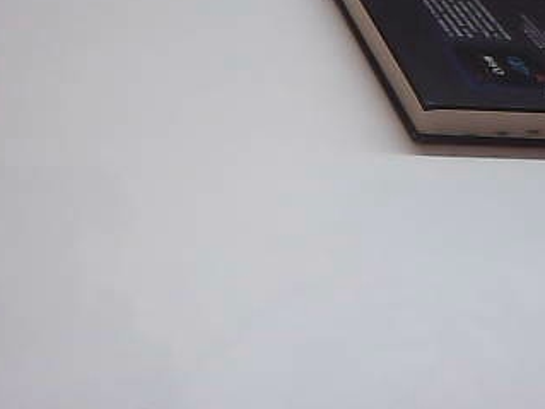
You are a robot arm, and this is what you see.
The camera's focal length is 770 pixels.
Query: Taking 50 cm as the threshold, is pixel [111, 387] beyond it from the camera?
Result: nope
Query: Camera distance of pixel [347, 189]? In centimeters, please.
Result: 35.7 cm
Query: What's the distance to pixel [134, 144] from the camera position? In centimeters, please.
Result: 35.3 cm
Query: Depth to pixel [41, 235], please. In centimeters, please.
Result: 30.0 cm
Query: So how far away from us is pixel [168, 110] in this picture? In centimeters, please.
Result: 38.0 cm
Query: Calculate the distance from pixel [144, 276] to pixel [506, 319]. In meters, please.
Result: 0.143 m
